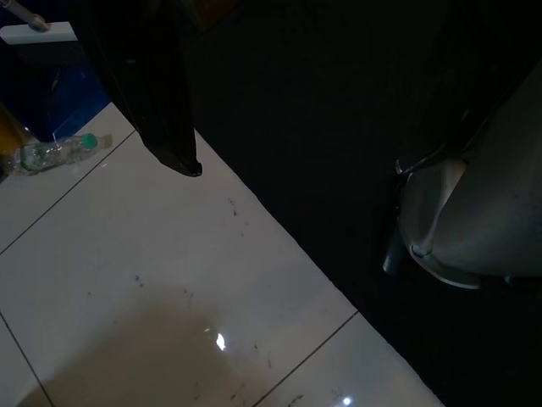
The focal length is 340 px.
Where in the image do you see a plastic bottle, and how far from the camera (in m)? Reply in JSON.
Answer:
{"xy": [51, 152], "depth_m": 0.753}

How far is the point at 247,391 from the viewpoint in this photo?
546 millimetres

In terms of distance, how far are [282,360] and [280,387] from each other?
0.123ft

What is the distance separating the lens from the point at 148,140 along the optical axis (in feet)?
0.275

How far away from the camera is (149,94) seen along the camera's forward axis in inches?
2.81

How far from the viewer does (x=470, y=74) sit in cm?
7.2

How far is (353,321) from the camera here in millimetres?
542

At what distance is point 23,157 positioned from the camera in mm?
749

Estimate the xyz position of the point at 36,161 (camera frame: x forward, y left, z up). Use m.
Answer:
(0.751, 0.515, 0.083)

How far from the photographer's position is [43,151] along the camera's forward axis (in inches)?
29.58

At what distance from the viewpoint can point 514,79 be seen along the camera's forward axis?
68 mm

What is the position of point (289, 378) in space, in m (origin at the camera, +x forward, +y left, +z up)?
(0.536, -0.028, -0.280)

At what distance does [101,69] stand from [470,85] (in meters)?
0.076
